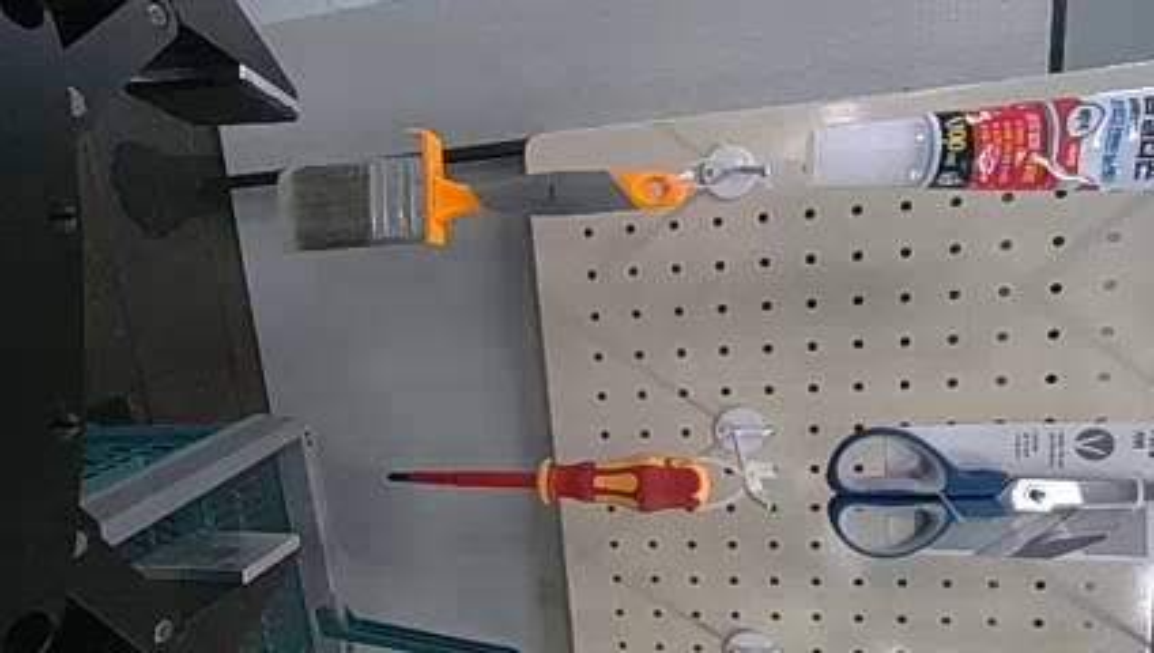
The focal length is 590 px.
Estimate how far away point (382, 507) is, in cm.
51.0
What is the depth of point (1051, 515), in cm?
30.5
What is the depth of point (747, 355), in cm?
40.2
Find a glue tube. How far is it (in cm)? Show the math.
Location: (1068, 142)
Opposite edges: (979, 110), (979, 189)
Size in pixels = 189 − 110 = 79 px
Physical size ≈ 3.5 cm
Distance = focal length × physical size ÷ size in pixels = 590 × 3.5 ÷ 79 = 26.1 cm
